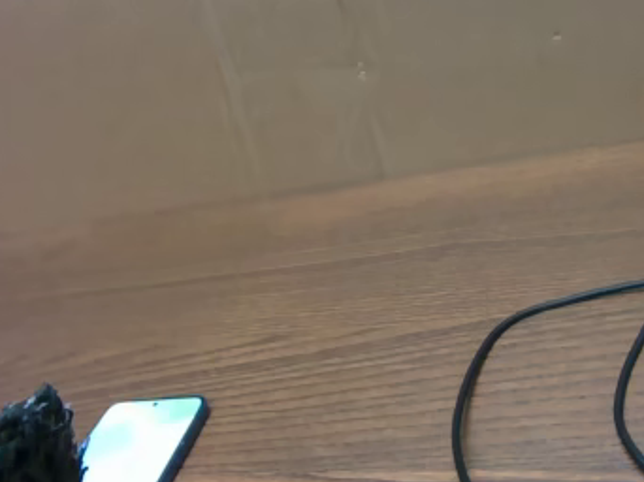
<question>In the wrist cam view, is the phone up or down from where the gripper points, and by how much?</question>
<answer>Go 213 mm down.</answer>
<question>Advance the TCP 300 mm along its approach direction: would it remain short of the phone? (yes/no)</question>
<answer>no</answer>
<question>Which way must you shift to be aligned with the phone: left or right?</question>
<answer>The phone? left.</answer>
